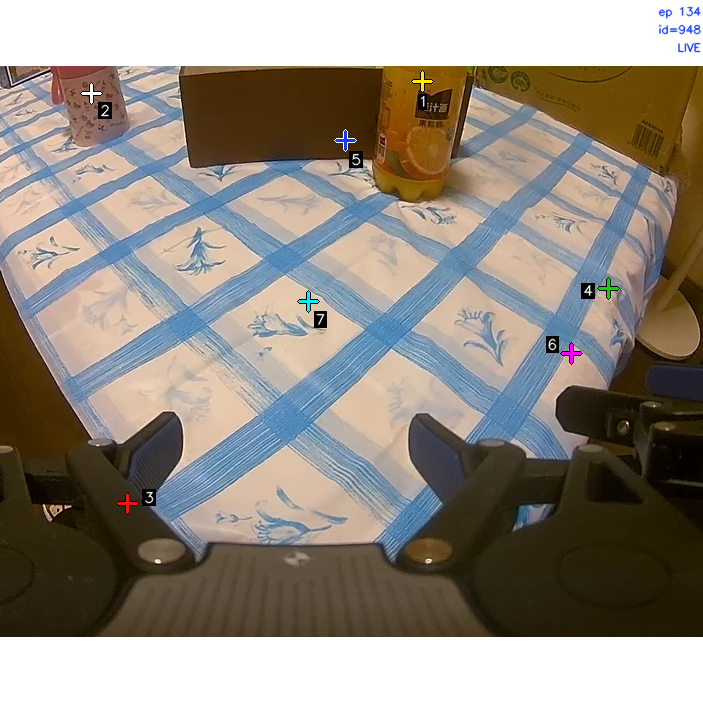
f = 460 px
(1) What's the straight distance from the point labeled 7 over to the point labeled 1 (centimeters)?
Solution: Roughly 24.2 cm.
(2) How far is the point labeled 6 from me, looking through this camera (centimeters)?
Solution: It's roughly 36.3 cm from the lens.
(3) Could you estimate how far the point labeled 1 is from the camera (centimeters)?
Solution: Maybe 38.1 cm.
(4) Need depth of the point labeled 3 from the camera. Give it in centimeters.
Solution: Approximately 6.6 cm.
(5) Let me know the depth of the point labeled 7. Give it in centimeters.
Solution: Somewhere near 37.3 cm.
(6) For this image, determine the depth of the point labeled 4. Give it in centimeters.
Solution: 42.2 cm.
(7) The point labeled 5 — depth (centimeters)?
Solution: Somewhere near 49.9 cm.
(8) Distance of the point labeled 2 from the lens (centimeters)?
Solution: Estimated at 45.6 cm.
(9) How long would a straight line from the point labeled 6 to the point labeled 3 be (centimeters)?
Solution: Roughly 37.5 cm in a straight line.
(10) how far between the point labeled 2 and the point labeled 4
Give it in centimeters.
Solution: Estimated: 66.8 cm.
